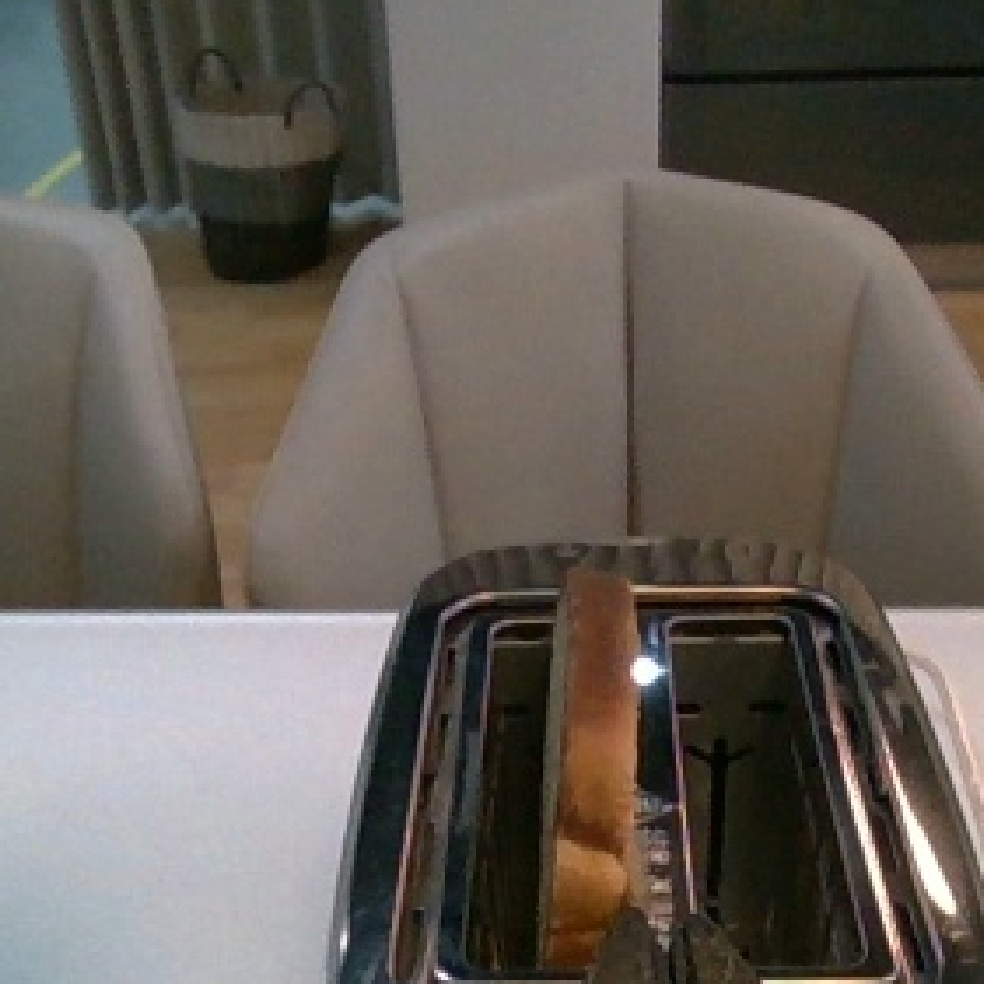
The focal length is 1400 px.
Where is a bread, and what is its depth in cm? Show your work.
Position in the image: (590, 849)
Endpoints: (549, 768), (637, 770)
Size in pixels = sqrt((637 - 549)**2 + (770 - 768)**2) = 88 px
True size ~ 2.0 cm
Distance from the camera = focal length * true size / size in pixels = 1400 * 2.0 / 88 = 31.8 cm
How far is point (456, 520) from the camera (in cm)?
90.7
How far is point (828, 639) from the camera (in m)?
0.417
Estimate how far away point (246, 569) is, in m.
0.843
